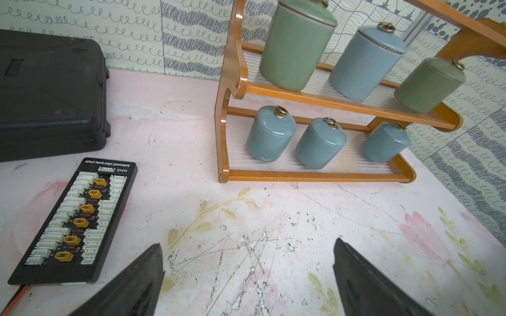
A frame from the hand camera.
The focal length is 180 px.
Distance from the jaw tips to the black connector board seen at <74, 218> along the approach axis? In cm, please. 9 cm forward.
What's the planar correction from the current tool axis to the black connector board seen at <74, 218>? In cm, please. Shift 21 cm left and 7 cm down.
